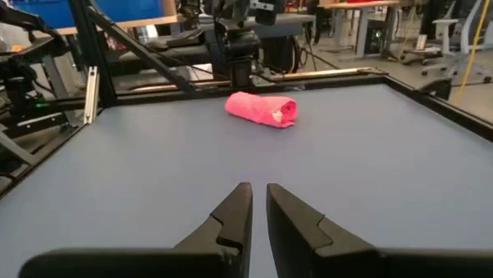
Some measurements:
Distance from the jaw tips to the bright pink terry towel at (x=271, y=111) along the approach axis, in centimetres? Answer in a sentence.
The along-axis distance from the fingertips to the bright pink terry towel at (x=271, y=111) works out to 42.3 cm.
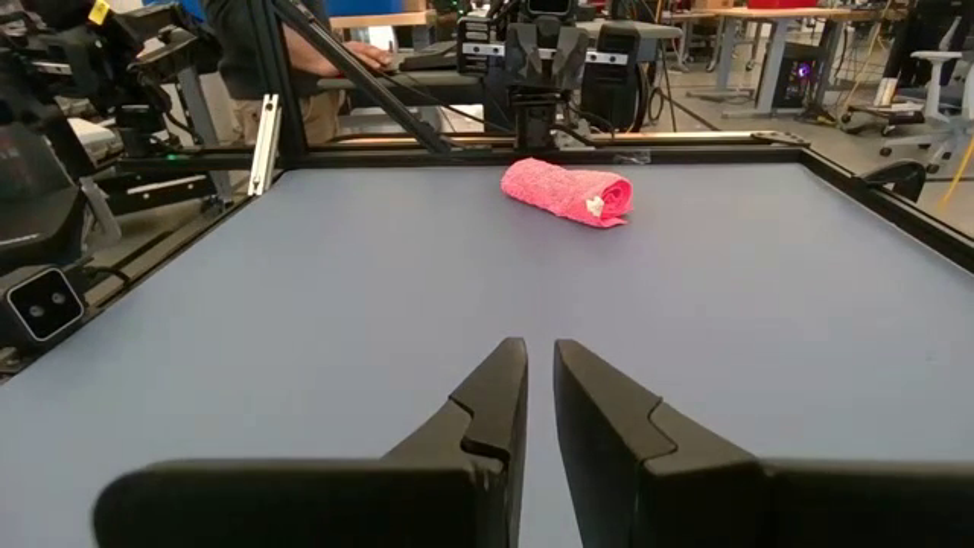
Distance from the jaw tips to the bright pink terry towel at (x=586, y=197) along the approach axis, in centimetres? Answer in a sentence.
The along-axis distance from the fingertips to the bright pink terry towel at (x=586, y=197) works out to 43.4 cm.
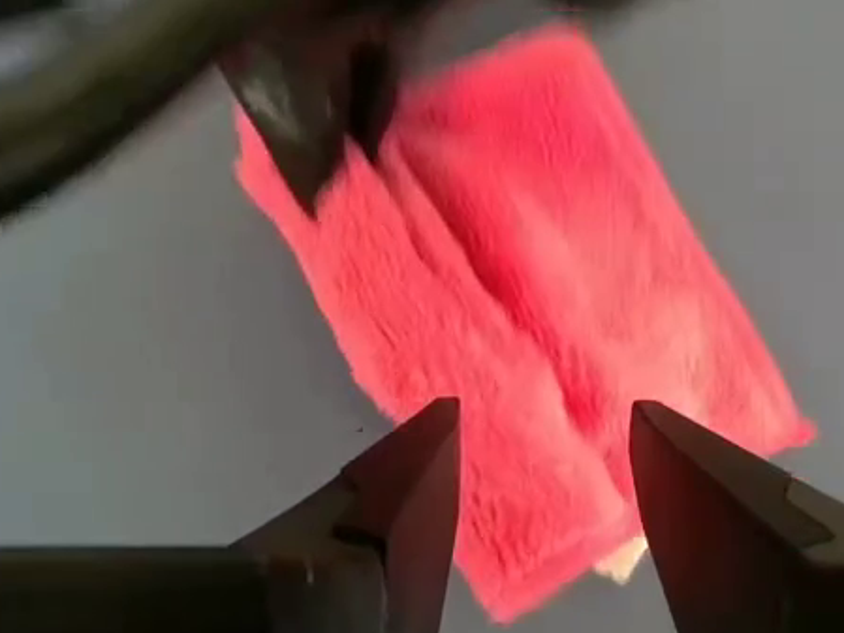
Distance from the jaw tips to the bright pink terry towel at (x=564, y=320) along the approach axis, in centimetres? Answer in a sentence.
The along-axis distance from the fingertips to the bright pink terry towel at (x=564, y=320) works out to 9.1 cm.
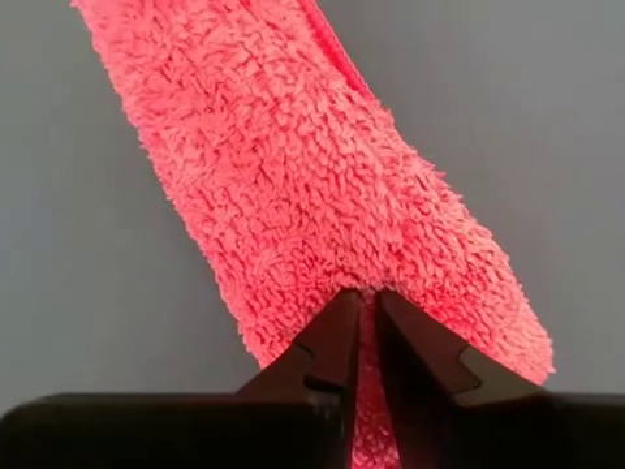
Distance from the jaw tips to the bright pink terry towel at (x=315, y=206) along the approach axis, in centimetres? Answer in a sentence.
The along-axis distance from the fingertips to the bright pink terry towel at (x=315, y=206) works out to 1.5 cm.
